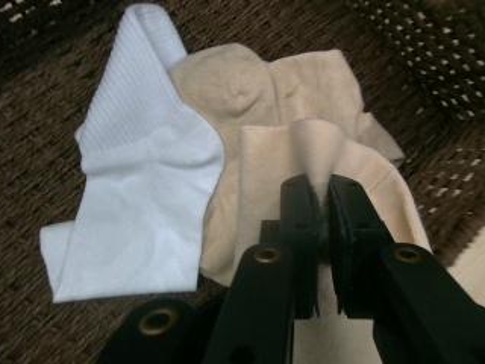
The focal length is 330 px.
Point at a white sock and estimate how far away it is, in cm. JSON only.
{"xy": [150, 147], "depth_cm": 21.2}
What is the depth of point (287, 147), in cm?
14.0
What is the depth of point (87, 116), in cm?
19.8
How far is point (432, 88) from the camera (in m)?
0.266
